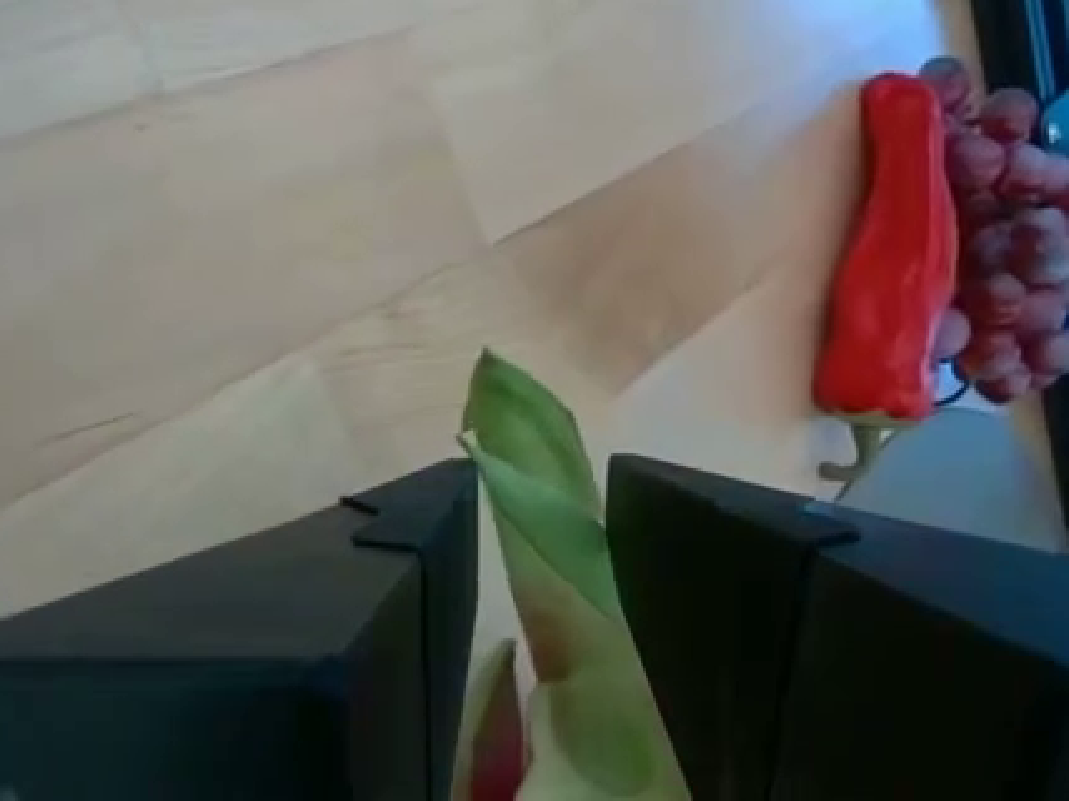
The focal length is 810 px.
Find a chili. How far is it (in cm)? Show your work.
Location: (884, 251)
Opposite edges: (859, 474), (925, 81)
Size in the image = √((925 - 859)² + (474 - 81)²) = 399 px
Real size ≈ 14.2 cm
Distance from the camera = focal length × real size / size in the image = 810 × 14.2 / 399 = 28.8 cm
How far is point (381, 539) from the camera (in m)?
0.07
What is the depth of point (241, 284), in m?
0.14
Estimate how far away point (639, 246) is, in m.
0.22
